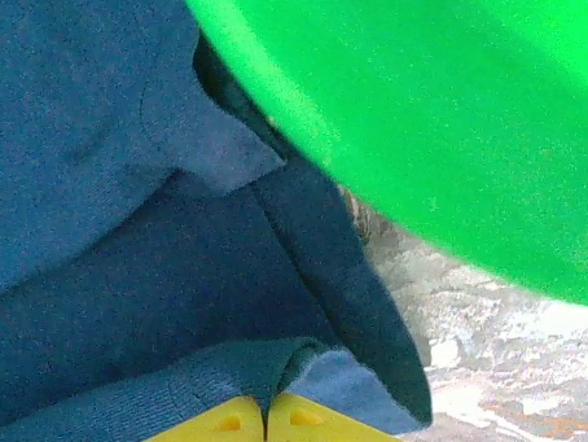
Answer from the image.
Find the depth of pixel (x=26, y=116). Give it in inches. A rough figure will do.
6 inches
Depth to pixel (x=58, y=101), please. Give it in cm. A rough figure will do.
15 centimeters
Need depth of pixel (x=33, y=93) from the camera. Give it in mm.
149 millimeters
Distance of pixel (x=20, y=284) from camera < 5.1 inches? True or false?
false
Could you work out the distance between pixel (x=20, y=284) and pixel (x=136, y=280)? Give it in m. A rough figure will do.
0.05 meters
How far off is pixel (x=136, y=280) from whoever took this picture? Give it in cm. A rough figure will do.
17 centimeters
